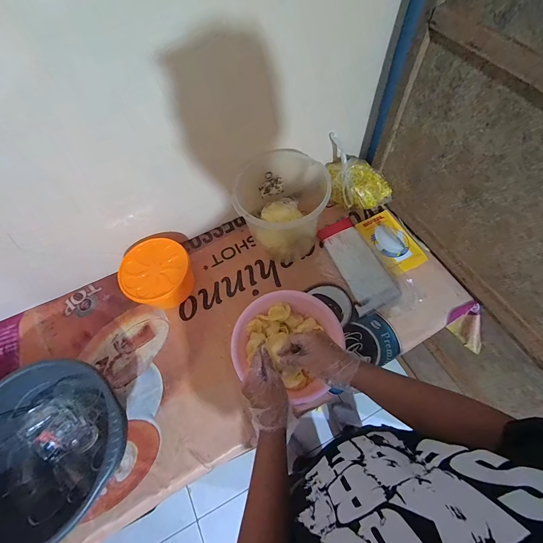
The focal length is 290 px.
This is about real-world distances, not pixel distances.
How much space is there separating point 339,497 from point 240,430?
0.423m

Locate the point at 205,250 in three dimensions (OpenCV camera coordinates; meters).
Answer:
(-0.216, -0.069, 0.941)

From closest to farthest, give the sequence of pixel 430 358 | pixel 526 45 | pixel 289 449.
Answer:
pixel 526 45, pixel 430 358, pixel 289 449

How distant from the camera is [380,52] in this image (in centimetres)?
73.9

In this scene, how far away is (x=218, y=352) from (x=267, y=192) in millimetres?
502

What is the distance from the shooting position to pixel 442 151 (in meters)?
0.698

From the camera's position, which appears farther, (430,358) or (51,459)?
(430,358)

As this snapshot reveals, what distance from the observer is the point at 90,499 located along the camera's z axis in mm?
526

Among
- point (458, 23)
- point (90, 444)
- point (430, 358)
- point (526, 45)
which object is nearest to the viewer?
point (526, 45)

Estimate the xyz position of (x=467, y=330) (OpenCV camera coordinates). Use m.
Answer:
(0.581, 0.175, 0.849)

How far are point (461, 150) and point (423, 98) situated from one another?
0.152 m

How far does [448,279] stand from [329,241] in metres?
0.365

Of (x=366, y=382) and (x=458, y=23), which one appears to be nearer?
(x=366, y=382)

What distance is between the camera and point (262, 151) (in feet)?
2.529

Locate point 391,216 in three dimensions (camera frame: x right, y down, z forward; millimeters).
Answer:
(386, -177, 922)

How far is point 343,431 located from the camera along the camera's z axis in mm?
1312

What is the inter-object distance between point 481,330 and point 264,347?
0.654 meters

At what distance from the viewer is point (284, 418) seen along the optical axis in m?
0.521

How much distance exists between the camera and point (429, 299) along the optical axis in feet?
2.673

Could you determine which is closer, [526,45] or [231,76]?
[526,45]

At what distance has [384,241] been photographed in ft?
2.890

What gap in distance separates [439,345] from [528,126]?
0.791 m

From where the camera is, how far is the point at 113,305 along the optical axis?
0.889m
